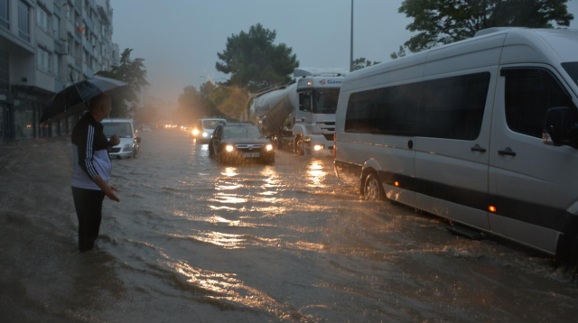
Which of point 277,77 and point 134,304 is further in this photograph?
point 277,77

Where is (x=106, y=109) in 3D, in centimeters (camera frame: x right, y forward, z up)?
(-193, 564, 55)

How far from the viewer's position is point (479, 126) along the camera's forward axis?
604 cm

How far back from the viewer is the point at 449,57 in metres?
6.88

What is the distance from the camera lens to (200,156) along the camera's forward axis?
23094 mm

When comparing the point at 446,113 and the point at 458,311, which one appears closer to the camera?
the point at 458,311

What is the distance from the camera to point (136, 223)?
8.12 meters

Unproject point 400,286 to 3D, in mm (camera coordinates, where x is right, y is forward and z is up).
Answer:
(1035, 4965, -1161)

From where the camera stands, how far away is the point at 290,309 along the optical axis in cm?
434

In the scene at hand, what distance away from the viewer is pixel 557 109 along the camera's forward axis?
459 centimetres

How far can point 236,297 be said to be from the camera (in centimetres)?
465

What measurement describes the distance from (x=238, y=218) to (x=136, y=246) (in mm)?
2205

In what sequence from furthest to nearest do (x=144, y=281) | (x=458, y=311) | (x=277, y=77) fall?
1. (x=277, y=77)
2. (x=144, y=281)
3. (x=458, y=311)

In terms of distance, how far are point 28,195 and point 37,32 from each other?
31.1 meters

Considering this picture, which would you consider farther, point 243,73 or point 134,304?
point 243,73

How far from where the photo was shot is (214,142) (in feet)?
68.3

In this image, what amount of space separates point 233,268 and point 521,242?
9.68ft

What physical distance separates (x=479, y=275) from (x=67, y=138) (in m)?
47.1

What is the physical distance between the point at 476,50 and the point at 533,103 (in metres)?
1.23

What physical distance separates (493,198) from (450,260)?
0.82 m

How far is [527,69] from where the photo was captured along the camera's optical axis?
5.37 metres

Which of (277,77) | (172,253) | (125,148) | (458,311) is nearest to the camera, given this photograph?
(458,311)

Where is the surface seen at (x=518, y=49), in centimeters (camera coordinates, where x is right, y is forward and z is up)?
(237, 552, 116)
